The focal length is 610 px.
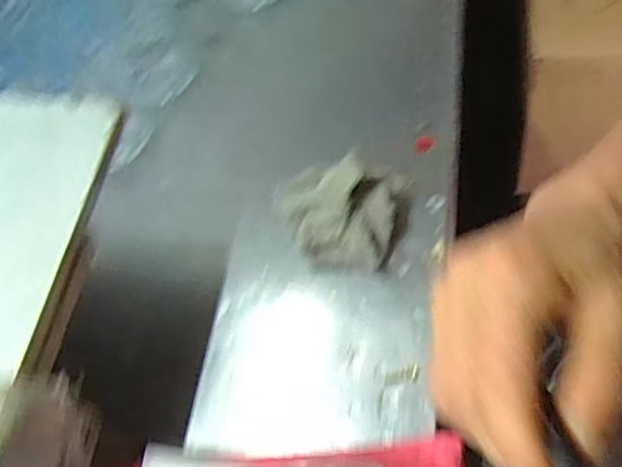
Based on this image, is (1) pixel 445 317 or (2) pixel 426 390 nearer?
(1) pixel 445 317

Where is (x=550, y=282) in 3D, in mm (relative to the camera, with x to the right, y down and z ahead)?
(83, 17, 202)

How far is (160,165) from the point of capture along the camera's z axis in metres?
0.518

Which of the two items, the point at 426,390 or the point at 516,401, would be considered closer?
the point at 516,401

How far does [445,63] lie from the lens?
728mm

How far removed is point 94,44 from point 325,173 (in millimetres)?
248

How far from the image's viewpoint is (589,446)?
0.189 m

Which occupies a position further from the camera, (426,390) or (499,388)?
(426,390)

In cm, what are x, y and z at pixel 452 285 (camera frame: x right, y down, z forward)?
(5.5, 2.0, 22.8)

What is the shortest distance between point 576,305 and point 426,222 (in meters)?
0.233

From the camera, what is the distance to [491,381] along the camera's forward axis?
193mm

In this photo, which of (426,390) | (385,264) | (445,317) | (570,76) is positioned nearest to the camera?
(445,317)

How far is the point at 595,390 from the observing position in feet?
0.644

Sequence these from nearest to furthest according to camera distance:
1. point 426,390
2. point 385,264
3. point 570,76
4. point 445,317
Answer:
point 445,317 → point 426,390 → point 385,264 → point 570,76

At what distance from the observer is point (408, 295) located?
0.407 meters

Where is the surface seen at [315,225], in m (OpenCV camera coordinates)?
(0.004, -0.005, 0.436)

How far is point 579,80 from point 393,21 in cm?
21.0

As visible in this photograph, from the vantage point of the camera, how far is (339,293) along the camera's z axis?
412mm

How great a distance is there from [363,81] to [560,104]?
0.223 meters

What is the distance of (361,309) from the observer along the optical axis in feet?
1.327

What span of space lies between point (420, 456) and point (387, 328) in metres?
0.104

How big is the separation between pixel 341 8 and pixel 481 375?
53.7 cm

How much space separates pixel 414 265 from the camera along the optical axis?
0.421 meters
